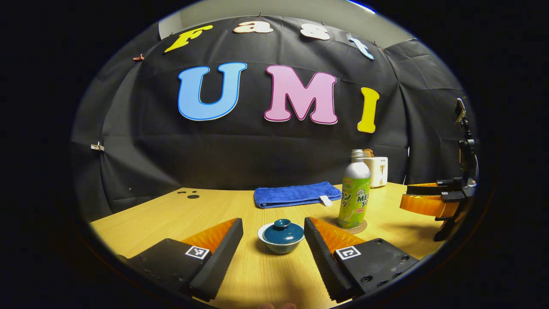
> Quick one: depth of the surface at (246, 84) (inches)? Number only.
21.2
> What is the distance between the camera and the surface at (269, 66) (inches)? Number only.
21.3
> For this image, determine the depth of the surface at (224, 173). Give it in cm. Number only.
60.4
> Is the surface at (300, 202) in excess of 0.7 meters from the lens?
no
